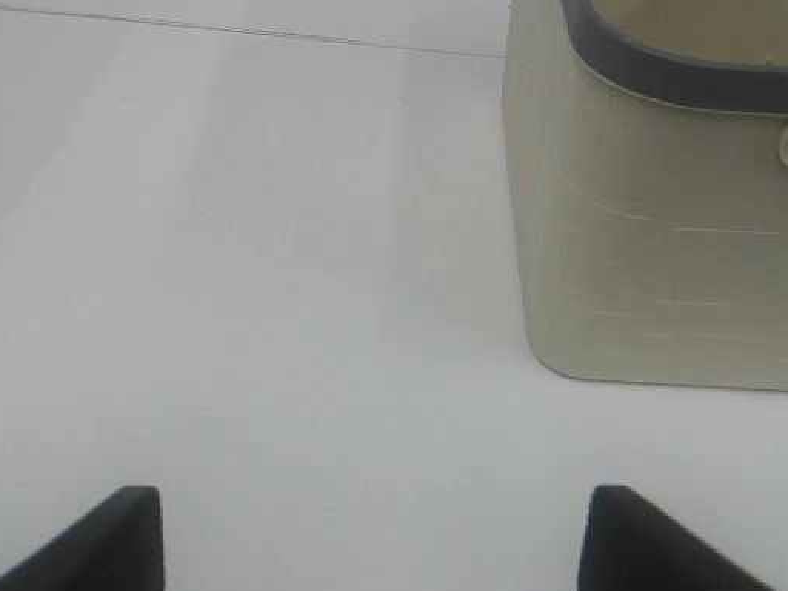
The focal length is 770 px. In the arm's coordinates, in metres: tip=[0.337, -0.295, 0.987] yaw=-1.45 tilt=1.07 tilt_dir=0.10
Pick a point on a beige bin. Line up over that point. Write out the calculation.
Beige bin: at (696, 200)
Spot straight below the gripper: below the image
Gap right in the image ≈ 0.149 m
Gap up in the image ≈ 0.209 m
Image right, in the arm's axes = (cos(yaw), sin(yaw)) = (cos(-1.45), sin(-1.45)) = (0.121, -0.993)
Image up, in the arm's axes = (-sin(yaw), cos(yaw)) = (0.993, 0.121)
Move = gap right * image right + gap up * image up = 0.149 * (0.121, -0.993) + 0.209 * (0.993, 0.121) = (0.226, -0.123) m
Goal = tip + move = (0.337, -0.295) + (0.226, -0.123) = (0.563, -0.418) m
Distance to move = sqrt(0.226^2 + (-0.123)^2) = 0.257 m
Lined up before moving (within 0.02 m)? 0.257 >= 0.02, so no
